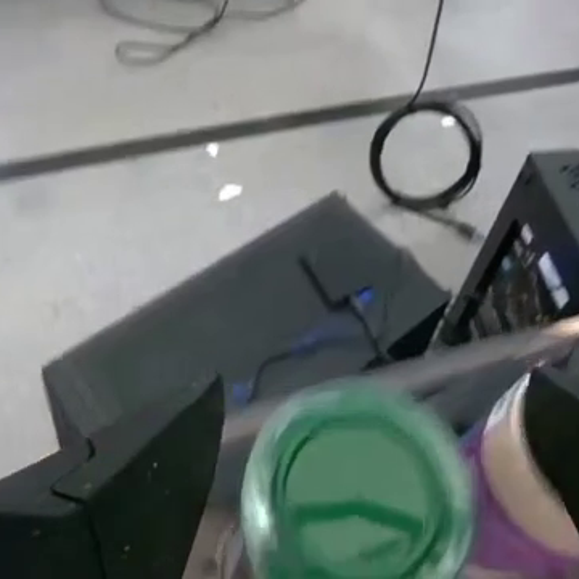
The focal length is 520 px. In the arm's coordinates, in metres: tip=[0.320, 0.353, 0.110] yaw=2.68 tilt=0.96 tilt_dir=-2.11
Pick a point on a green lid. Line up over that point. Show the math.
Green lid: pixel (354, 481)
Where the gripper would land: (372, 385)
Gap right in the image ~ -0.005 m
Gap up in the image ~ -0.021 m
Image right, in the arm's axes = (cos(yaw), sin(yaw)) = (cos(2.68), sin(2.68)) = (-0.895, 0.445)
Image up, in the arm's axes = (-sin(yaw), cos(yaw)) = (-0.445, -0.895)
Move = gap right * image right + gap up * image up = -0.005 * (-0.895, 0.445) + (-0.021) * (-0.445, -0.895) = (0.014, 0.017) m
Target = tip + move = (0.320, 0.353) + (0.014, 0.017) = (0.334, 0.370) m
Length of the move = sqrt(0.014**2 + 0.017**2) = 0.022 m
Lined up to begin with (within 0.02 m)? 0.022 >= 0.02, so no
